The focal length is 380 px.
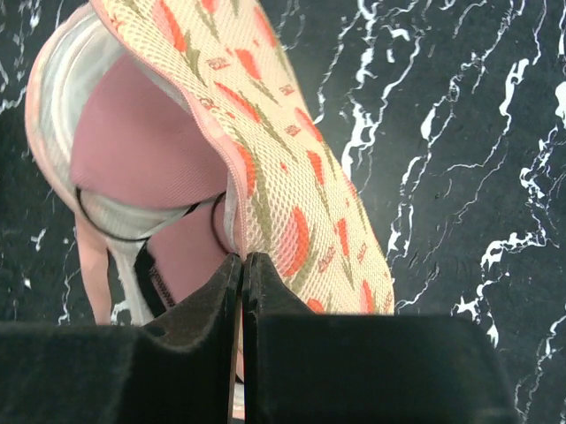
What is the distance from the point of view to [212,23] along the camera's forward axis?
22.0 cm

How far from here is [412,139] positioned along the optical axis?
321 millimetres

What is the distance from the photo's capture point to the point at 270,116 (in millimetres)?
223

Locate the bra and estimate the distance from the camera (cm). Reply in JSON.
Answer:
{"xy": [139, 151], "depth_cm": 25.5}

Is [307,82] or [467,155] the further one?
[467,155]

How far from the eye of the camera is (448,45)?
32.3 centimetres

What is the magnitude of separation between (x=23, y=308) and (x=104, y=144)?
0.145 m

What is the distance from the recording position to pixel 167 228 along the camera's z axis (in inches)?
10.03

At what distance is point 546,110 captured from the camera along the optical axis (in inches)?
13.32

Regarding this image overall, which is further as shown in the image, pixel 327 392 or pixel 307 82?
pixel 307 82

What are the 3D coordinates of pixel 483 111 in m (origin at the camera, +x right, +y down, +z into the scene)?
(0.168, -0.085, 0.329)

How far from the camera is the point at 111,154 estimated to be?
0.252 metres

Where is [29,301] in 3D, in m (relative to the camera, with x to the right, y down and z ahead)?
(-0.193, 0.068, 0.280)

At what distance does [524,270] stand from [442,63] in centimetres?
19.2

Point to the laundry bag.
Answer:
(280,151)

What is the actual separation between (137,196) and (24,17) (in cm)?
16.3

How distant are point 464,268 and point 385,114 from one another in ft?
0.484

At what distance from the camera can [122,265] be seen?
0.896ft
